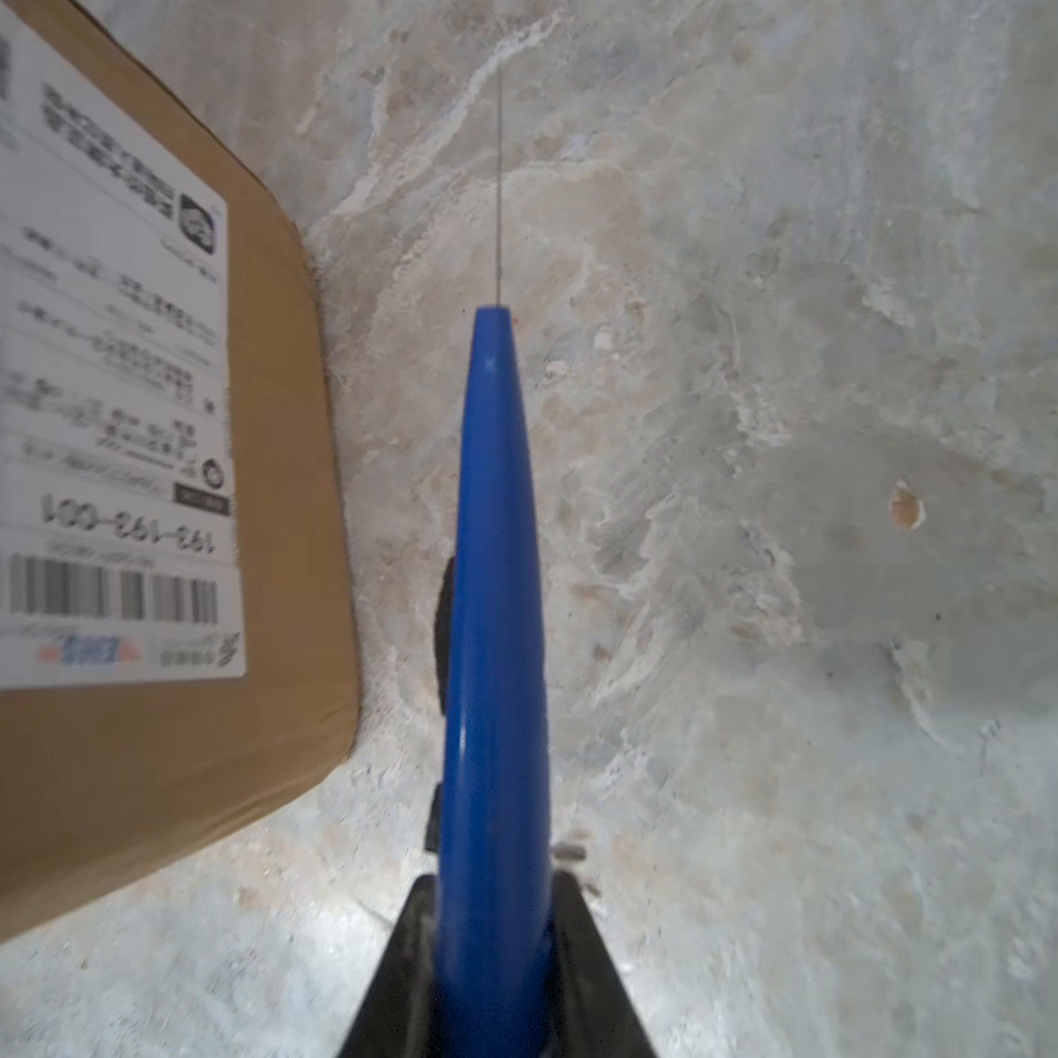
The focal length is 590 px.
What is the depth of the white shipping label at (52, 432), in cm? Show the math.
Physical size ≈ 12.8 cm
Opposite edges: (52, 48), (52, 686)
Size in pixels = 686 - 48 = 638 px
Depth = focal length · physical size / size in pixels = 590 · 12.8 / 638 = 11.8 cm
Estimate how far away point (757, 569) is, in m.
0.165
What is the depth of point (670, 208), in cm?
17.8
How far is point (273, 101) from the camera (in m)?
0.231
